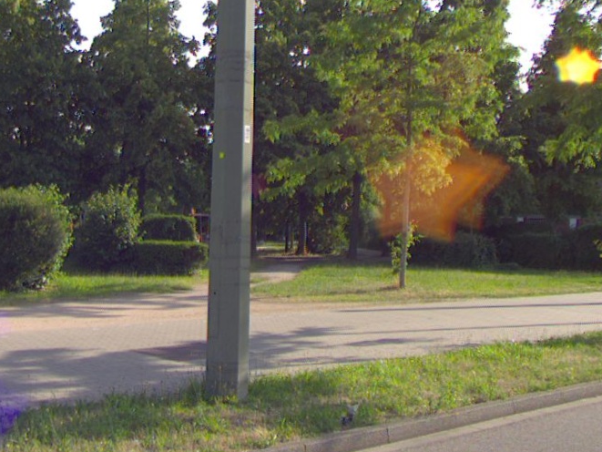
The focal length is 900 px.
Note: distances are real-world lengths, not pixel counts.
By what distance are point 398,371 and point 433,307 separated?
25.3ft

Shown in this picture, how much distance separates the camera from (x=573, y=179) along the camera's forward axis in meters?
42.8

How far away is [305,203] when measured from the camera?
172 ft

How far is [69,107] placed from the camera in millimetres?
34384

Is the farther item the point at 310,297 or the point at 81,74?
the point at 81,74

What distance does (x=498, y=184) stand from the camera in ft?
136

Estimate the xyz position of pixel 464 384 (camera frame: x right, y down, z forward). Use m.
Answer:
(1.53, 1.48, 9.24)

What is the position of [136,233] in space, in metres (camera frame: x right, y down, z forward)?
(-4.70, 0.21, 25.42)

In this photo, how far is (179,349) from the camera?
1056 cm

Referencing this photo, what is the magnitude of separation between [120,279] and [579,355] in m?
11.7

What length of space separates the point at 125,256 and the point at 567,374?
54.1ft

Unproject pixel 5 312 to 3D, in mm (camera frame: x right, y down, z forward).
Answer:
(-4619, 1301, 13631)

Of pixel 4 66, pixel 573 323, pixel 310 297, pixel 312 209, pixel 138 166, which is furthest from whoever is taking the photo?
pixel 312 209

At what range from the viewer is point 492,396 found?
865 centimetres

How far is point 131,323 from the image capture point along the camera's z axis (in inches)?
494

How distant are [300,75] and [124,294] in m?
21.8

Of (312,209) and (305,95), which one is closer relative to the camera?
(305,95)

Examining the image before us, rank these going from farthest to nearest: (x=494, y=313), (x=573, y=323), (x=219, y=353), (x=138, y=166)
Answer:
(x=138, y=166), (x=494, y=313), (x=573, y=323), (x=219, y=353)

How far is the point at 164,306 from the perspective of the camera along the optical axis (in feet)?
51.5

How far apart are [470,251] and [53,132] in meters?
16.5

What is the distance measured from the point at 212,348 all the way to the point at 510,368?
3827 millimetres

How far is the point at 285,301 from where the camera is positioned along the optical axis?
17.6 meters
